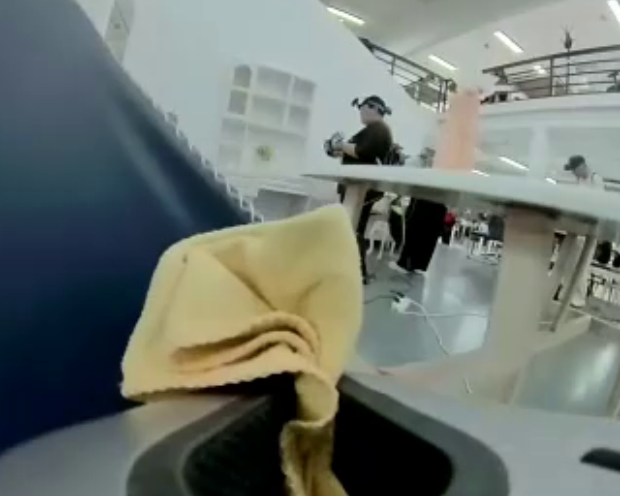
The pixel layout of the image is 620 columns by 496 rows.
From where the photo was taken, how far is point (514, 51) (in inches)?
251.29

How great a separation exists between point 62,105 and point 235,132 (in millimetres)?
3193

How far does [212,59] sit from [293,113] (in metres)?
1.094

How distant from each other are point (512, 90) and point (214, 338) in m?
6.974

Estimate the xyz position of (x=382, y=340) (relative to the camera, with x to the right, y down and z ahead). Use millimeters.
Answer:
(403, 515, 1575)

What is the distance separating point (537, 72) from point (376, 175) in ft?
21.894

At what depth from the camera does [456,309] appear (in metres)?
2.214

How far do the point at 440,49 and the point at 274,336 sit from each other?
10.474m

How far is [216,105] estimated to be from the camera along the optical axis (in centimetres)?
285.7

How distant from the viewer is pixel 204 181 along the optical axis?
0.179 metres

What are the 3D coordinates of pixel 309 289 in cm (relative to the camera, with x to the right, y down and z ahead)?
(0.0, 1.5, 10.3)

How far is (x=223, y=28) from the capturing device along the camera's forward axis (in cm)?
268.8

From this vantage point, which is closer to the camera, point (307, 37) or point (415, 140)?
point (307, 37)

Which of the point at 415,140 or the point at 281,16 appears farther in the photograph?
the point at 415,140

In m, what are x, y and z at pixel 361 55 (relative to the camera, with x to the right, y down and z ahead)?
(0.691, -2.577, 3.435)

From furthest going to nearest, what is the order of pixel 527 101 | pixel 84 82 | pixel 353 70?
pixel 527 101 → pixel 353 70 → pixel 84 82

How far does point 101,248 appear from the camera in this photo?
5.36 inches

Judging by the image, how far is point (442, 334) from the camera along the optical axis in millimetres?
1733

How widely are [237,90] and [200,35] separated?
756mm

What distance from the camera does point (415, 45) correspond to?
7.363 meters

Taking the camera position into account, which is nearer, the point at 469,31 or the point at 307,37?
the point at 307,37

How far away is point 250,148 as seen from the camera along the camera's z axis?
312.5 centimetres

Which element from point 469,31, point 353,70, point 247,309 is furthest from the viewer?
point 469,31
